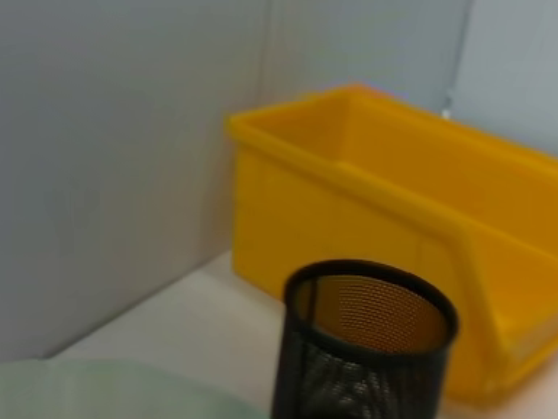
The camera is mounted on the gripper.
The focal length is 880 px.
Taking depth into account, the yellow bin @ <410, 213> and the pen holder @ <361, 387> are 13 cm apart.
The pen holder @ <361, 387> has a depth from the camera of 40 cm.
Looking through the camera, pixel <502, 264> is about 62 cm away.
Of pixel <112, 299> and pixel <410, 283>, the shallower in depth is pixel <410, 283>.
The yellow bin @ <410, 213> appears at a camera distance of 50 cm.
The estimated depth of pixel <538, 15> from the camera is 91 cm.
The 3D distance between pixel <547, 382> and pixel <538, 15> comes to 47 cm.
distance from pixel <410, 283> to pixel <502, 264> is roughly 18 cm
